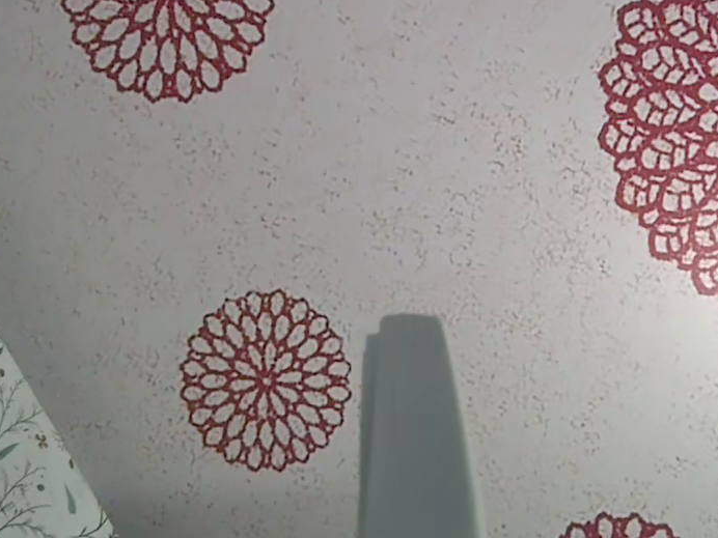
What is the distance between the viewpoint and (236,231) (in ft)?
2.284

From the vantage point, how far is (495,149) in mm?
665

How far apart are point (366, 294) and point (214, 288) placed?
149mm

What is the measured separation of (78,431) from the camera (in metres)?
0.729

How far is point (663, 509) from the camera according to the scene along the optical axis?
0.690 metres

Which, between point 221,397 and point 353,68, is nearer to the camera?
point 353,68

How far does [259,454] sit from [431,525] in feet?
2.193

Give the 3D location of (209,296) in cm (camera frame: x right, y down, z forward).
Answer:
(-14.3, 2.2, 70.5)

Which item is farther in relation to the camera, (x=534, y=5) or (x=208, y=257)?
(x=208, y=257)

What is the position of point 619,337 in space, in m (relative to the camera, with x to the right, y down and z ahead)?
(0.259, 0.062, 0.676)

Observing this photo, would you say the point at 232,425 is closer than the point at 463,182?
No

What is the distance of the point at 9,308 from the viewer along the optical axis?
0.722m

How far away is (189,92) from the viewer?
26.95 inches

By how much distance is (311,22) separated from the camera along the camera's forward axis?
66.6 centimetres

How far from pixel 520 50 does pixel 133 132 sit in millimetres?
383

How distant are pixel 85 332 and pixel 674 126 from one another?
60.6cm

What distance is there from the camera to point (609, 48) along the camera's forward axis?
2.112 ft

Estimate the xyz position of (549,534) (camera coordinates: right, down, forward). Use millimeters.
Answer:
(191, 244, 702)

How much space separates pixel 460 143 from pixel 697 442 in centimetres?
36.5

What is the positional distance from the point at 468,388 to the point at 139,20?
464 mm

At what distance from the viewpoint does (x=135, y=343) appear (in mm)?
716
